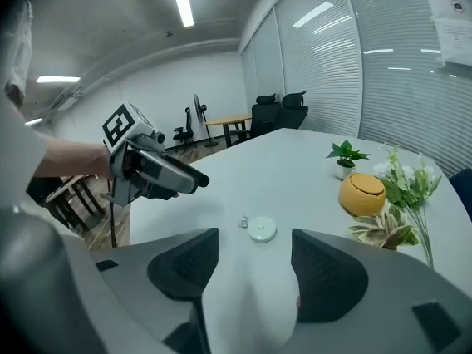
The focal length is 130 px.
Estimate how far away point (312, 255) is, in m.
0.064
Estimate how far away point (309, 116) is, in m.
1.292
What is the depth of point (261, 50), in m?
1.793
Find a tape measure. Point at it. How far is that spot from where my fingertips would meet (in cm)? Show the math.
Where the fingertips would meet: at (243, 226), depth ≈ 10.7 cm
Tape measure: at (262, 229), depth ≈ 21.2 cm
Ahead = object depth − fingertip depth = 21.2 − 10.7 = 10.5 cm
Right of the fingertips ≈ 2.6 cm
Down from the fingertips ≈ 6.0 cm
Straight-line distance = √(ahead² + right² + down²) = √(10.5² + 2.6² + 6.0²) = 12.4 cm
